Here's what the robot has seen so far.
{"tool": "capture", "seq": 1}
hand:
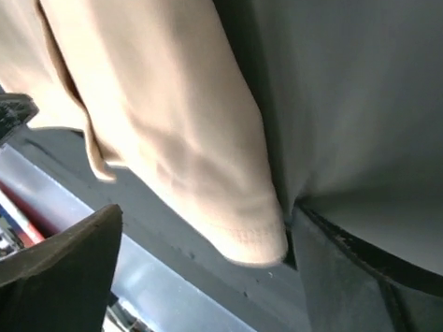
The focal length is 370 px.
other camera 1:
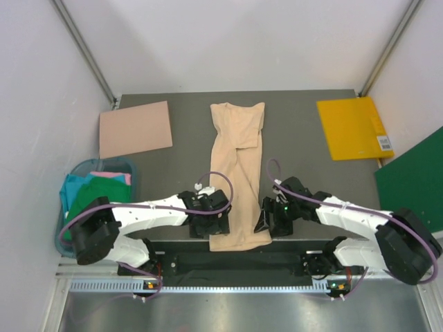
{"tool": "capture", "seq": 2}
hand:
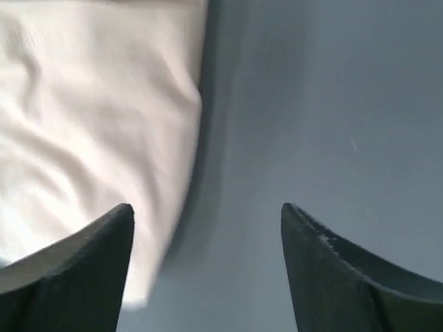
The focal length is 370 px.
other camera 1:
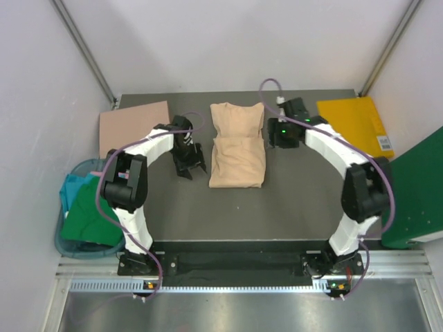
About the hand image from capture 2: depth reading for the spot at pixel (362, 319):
7.2 centimeters
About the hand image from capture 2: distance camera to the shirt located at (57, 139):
21.7 centimeters
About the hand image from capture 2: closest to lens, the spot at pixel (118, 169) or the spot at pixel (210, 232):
The spot at pixel (118, 169)
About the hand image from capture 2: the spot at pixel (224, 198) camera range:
25.8 centimeters
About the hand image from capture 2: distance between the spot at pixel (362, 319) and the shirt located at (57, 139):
19.7 centimeters
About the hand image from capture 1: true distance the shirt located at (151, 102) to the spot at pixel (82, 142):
15.0 centimeters
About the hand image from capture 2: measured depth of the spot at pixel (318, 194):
24.4 centimeters
